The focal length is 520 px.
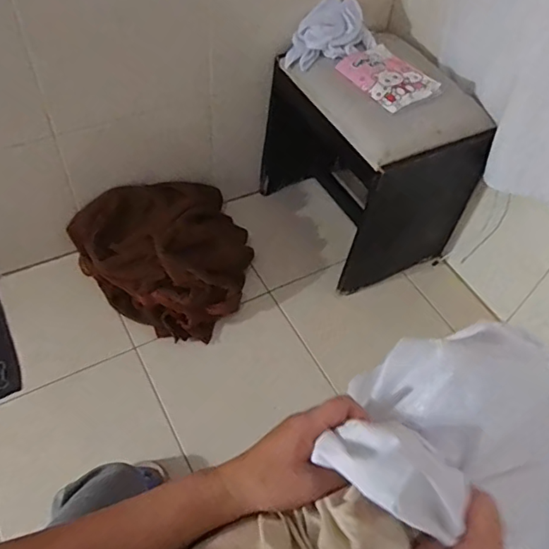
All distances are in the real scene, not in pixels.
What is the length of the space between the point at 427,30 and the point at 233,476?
1.322 metres

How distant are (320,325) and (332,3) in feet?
2.686

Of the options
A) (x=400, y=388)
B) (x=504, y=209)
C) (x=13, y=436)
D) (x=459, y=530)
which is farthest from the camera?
(x=504, y=209)

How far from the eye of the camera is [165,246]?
1.307m

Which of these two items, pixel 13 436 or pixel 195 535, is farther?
pixel 13 436

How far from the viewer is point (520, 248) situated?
1311mm

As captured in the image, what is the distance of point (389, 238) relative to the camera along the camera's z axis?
4.427ft

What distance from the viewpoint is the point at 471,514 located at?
0.378 meters

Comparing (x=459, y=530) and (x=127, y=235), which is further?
(x=127, y=235)

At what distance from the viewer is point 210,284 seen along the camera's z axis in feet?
4.313

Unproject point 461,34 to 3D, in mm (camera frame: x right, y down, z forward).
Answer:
(453, -579, 1258)

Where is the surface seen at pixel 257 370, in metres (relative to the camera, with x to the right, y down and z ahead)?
(-0.044, 0.244, 1.319)

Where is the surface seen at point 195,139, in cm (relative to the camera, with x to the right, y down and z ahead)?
(-22.6, -38.5, 148.3)

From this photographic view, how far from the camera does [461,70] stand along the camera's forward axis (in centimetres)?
126.9

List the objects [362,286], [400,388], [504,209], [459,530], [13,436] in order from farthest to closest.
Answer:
[362,286] → [504,209] → [13,436] → [400,388] → [459,530]

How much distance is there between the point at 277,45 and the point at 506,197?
70.0cm

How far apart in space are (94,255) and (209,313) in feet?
1.091

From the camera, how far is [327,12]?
129.5cm

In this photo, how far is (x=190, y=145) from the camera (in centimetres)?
149.2

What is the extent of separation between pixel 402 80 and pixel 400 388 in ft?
3.137

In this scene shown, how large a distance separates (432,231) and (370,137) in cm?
41.7

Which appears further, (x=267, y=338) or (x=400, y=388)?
(x=267, y=338)

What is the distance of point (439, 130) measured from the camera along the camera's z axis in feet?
3.744
